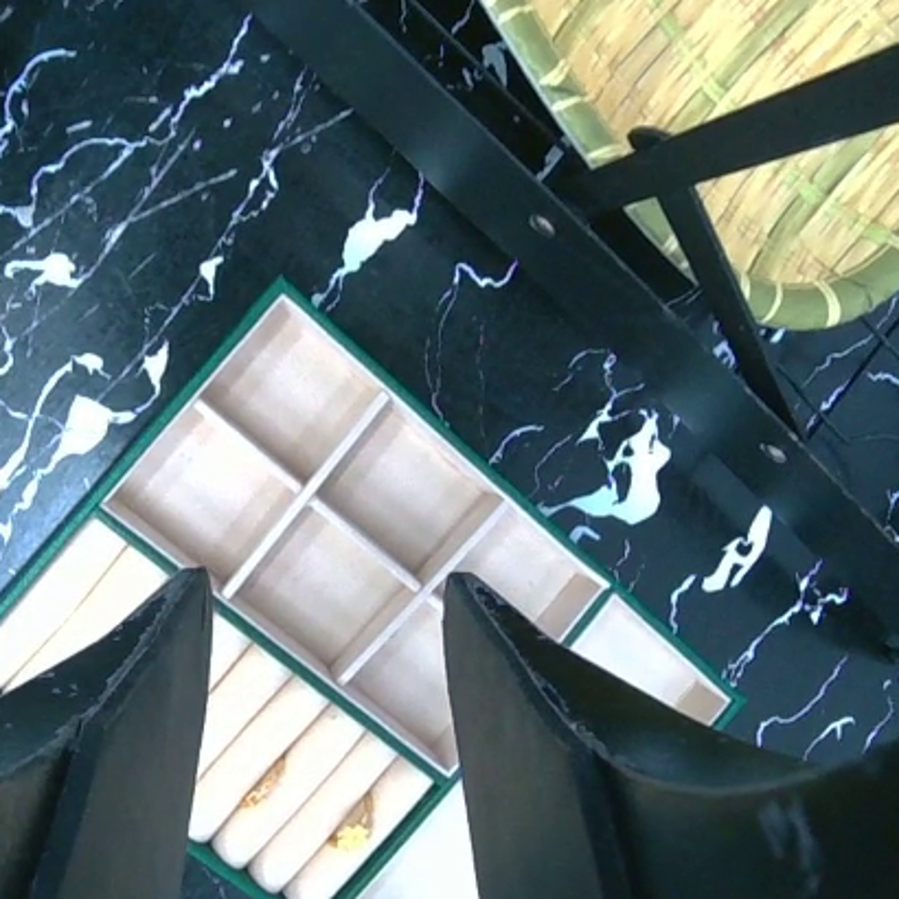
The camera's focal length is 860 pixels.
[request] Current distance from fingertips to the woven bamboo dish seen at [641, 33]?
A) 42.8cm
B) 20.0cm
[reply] B) 20.0cm
